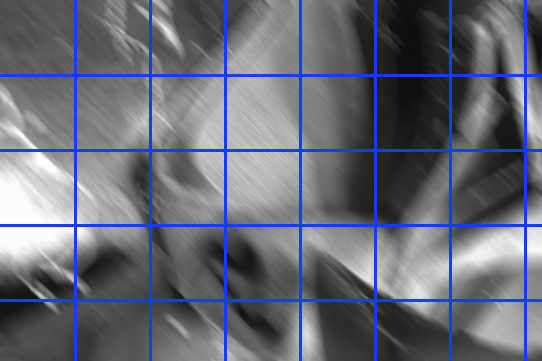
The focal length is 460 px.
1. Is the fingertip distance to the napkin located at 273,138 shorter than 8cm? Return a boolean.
true
